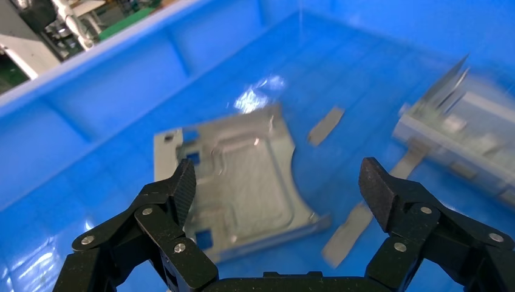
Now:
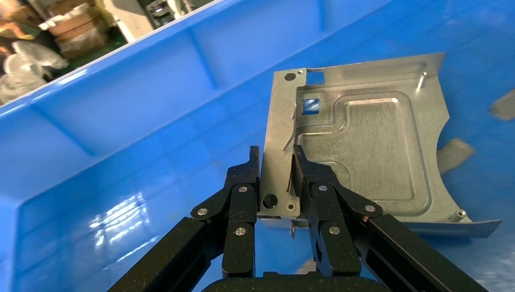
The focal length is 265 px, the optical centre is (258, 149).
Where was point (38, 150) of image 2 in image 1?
out of view
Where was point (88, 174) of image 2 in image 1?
out of view
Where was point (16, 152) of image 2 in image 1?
out of view
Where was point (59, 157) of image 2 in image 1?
out of view
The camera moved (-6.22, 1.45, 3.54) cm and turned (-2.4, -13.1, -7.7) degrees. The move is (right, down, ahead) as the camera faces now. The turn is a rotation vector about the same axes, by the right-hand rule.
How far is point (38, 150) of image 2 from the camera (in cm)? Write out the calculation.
Match in image 1: out of view, so can't triangulate
Depth ≈ 27.0 cm
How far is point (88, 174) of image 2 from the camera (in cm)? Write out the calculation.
Match in image 1: out of view, so can't triangulate
Depth ≈ 30.0 cm
